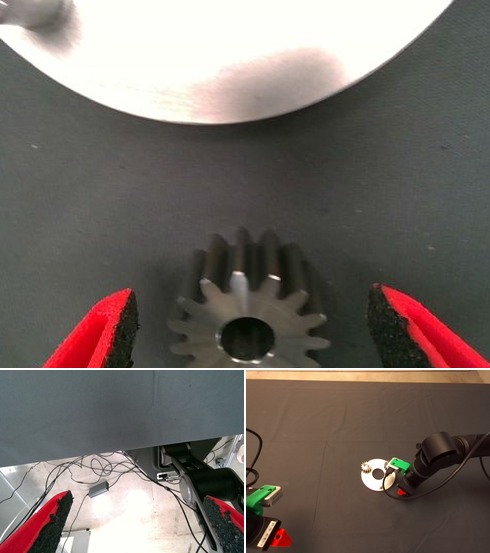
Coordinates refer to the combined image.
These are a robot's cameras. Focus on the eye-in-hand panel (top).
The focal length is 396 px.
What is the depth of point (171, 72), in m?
0.10
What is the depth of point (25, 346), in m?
0.14
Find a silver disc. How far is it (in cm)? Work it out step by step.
Location: (227, 35)
Edge pixels: (0, 38), (415, 38)
Apparent size = 415 - 0 = 415 px
Real size ≈ 10.0 cm
Distance = focal length · real size / apparent size = 396 · 10.0 / 415 = 9.5 cm
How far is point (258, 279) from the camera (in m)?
0.10
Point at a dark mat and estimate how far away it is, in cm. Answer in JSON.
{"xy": [11, 228], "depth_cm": 12.4}
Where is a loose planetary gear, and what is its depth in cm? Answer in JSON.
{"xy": [247, 329], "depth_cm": 10.9}
